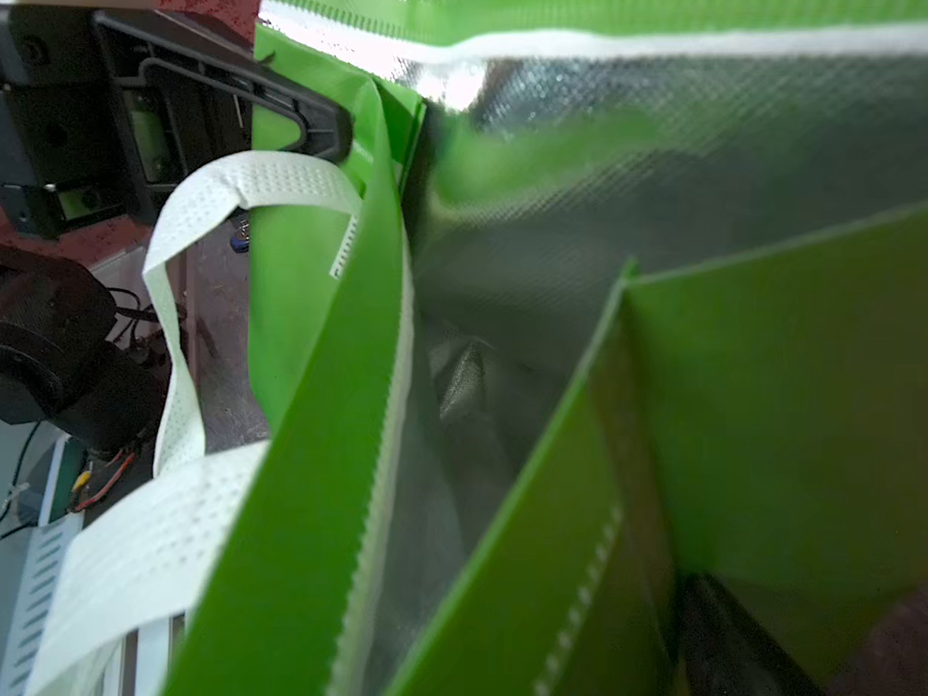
how far should the hand go to the side and up or down to be in front of the white strap seen at column 245, row 180
Left: 7.3 centimetres / up: 6.1 centimetres.
How much reach is still needed along the approach axis to get level with the white strap seen at column 245, row 180?
Around 7.1 centimetres.
